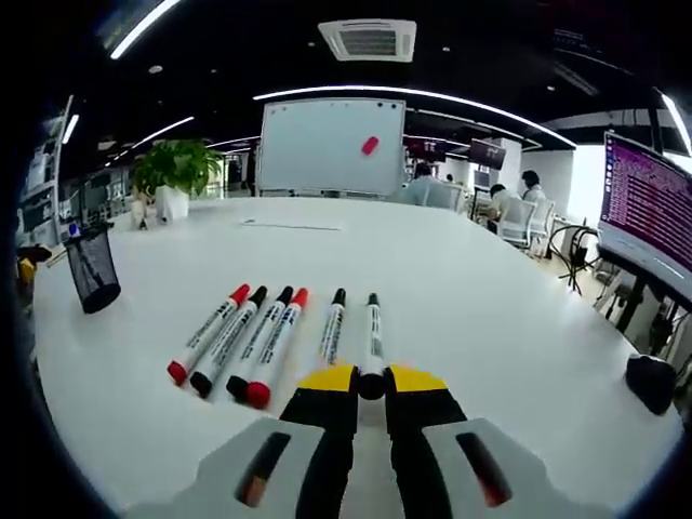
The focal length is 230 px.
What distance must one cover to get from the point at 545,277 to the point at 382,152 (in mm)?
1122

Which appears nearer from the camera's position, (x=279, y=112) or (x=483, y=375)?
(x=483, y=375)

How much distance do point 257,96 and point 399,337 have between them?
4.834m

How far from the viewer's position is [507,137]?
463.8 centimetres

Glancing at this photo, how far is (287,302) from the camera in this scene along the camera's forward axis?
0.684ft

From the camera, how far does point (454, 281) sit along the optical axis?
291 mm

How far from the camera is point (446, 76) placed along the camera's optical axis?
7.919 ft

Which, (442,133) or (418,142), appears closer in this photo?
(418,142)

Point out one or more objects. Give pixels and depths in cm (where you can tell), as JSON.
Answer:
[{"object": "whiteboard", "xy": [332, 146], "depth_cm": 121.6}, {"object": "monitor", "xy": [649, 212]}, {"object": "black marker", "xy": [372, 330]}]

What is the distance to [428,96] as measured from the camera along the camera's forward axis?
343.7cm

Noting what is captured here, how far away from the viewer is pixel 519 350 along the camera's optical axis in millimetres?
161

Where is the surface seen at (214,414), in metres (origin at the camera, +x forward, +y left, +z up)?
(0.094, 0.090, -0.092)

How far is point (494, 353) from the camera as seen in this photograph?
6.42 inches

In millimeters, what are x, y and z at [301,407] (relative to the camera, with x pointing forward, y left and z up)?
(68, 22, -51)

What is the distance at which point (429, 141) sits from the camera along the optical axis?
9.536ft

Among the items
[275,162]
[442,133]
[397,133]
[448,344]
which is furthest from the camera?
[442,133]

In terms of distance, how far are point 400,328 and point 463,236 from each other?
0.435 meters

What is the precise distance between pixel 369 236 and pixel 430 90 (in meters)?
4.081
